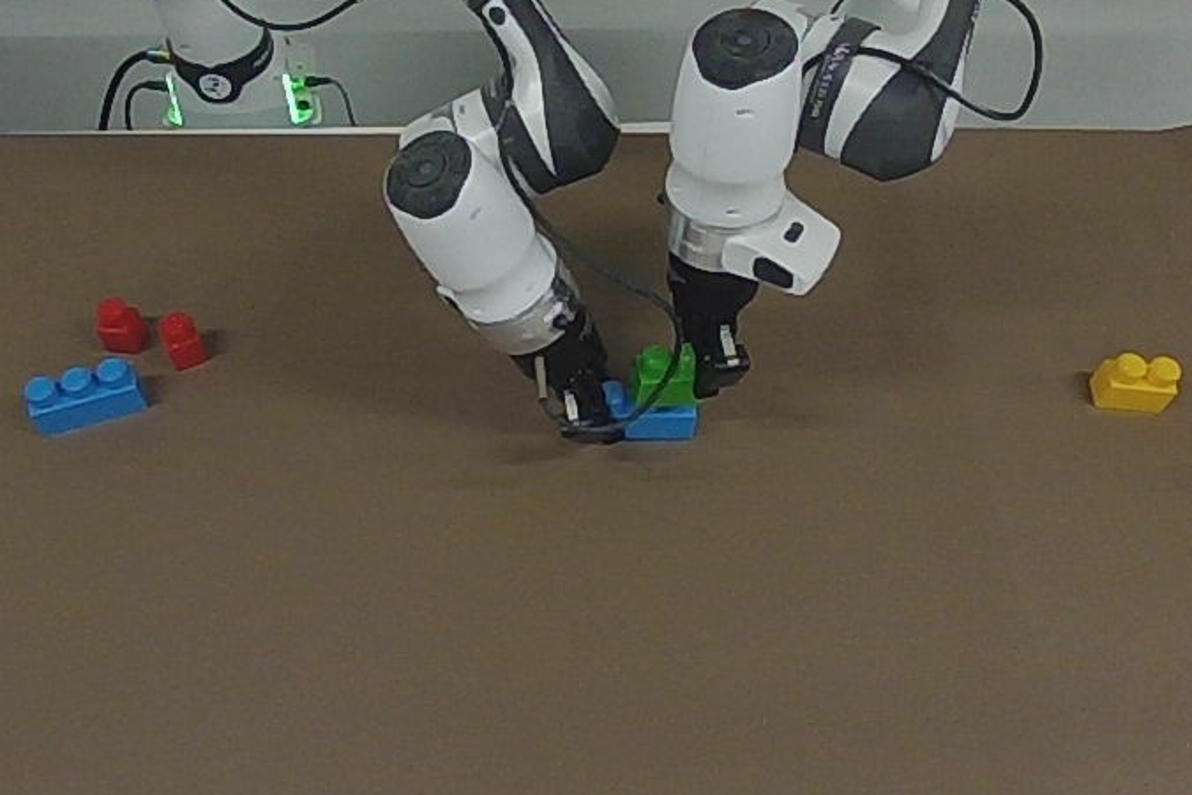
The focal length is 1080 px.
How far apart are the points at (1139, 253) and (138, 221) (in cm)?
106.2
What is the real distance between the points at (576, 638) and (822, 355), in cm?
37.8
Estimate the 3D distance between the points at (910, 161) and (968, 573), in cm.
38.7
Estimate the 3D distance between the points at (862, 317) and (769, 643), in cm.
36.5
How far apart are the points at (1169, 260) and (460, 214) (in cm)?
81.3
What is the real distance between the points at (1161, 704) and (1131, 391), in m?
0.29
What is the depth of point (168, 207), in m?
1.17
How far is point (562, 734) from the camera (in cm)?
85.4
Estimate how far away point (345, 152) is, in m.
1.22
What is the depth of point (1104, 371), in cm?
104.7
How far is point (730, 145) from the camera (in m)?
0.72
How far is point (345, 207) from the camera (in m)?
1.18
